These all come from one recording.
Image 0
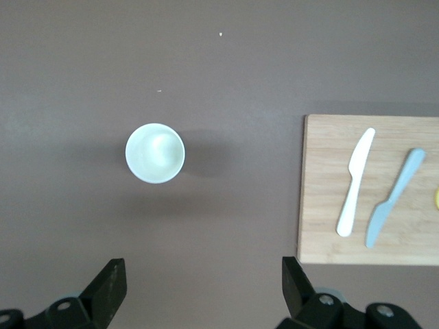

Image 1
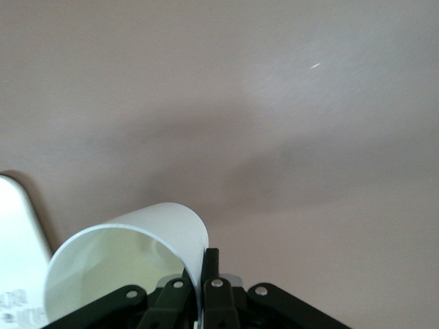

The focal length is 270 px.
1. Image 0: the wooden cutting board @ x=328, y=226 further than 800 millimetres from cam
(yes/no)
no
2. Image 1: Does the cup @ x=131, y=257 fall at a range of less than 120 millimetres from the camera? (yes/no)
no
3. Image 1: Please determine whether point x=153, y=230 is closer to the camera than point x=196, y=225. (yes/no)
yes
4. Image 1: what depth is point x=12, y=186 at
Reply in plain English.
298 millimetres from the camera.
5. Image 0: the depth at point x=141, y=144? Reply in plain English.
I'd say 388 millimetres.
